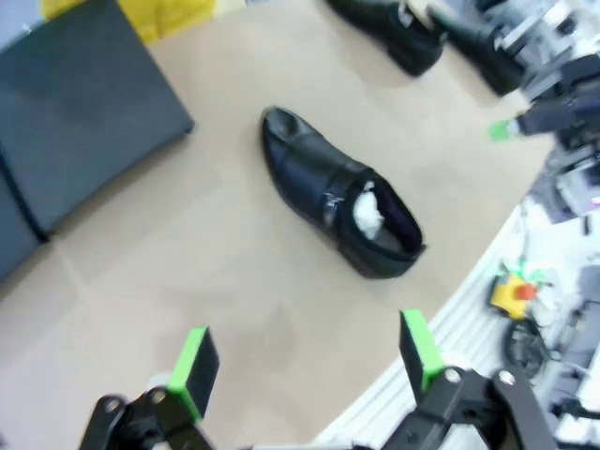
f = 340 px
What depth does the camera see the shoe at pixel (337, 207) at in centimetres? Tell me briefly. Looks like 37.6 cm.
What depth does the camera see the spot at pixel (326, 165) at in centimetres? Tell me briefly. Looks like 39.7 cm.
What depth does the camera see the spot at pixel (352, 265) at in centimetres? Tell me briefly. Looks like 43.9 cm.
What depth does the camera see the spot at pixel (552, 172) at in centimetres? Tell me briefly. Looks like 196.1 cm.
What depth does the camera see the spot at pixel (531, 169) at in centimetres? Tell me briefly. Looks like 60.9 cm.
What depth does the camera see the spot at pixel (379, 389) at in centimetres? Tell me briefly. Looks like 55.6 cm.
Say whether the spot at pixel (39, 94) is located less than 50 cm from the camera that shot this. Yes.
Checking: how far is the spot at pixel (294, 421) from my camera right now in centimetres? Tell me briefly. 37.9 cm from the camera.
